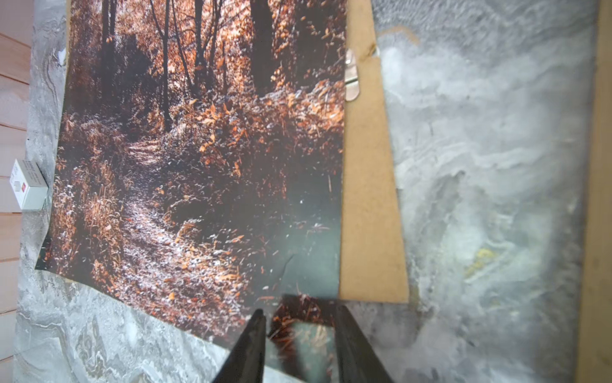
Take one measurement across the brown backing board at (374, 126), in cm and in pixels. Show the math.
Actual size ≈ 10.9 cm
Endpoints: (374, 28), (374, 301)
Apparent size = 301 − 28 = 273 px
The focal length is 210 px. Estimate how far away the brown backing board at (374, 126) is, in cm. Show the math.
Depth = focal length × actual size ÷ apparent size = 210 × 10.9 ÷ 273 = 8.4 cm
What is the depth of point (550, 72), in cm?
7.0
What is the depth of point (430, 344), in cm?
8.2
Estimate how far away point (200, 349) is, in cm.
13.3
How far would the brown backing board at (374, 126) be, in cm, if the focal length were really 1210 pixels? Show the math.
Depth = focal length × actual size ÷ apparent size = 1210 × 10.9 ÷ 273 = 48.3 cm
